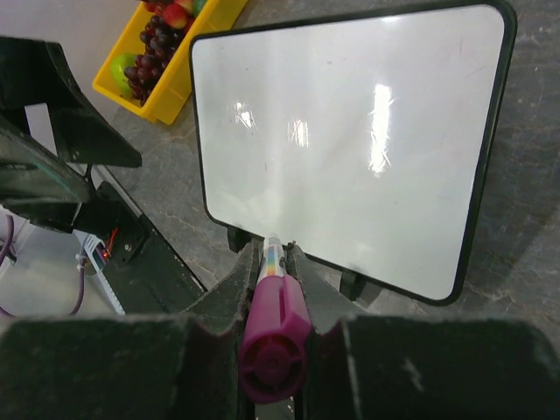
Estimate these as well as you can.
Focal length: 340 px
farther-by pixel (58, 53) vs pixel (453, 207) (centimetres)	5
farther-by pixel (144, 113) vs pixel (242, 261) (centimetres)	41
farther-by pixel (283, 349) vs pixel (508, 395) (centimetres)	4
